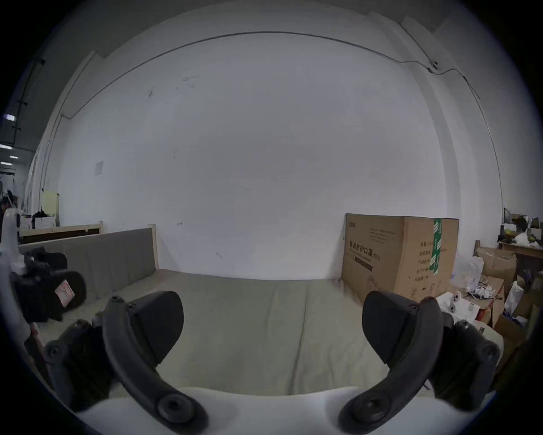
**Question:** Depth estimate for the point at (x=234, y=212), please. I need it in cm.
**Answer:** about 111.3 cm

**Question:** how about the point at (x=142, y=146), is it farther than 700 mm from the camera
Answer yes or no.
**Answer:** yes

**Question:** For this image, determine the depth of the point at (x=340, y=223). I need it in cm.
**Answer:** about 110.3 cm

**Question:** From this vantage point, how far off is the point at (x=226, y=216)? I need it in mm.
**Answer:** about 1115 mm

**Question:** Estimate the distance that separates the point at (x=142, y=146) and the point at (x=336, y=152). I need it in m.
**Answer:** about 1.721 m

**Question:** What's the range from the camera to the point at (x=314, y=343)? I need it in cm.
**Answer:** about 46.7 cm

